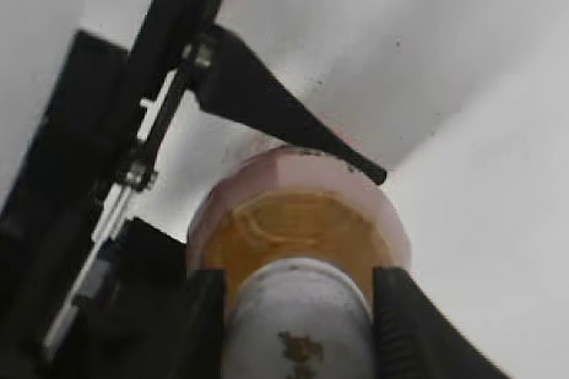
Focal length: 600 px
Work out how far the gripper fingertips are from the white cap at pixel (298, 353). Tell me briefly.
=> That's about 0.6 inches.
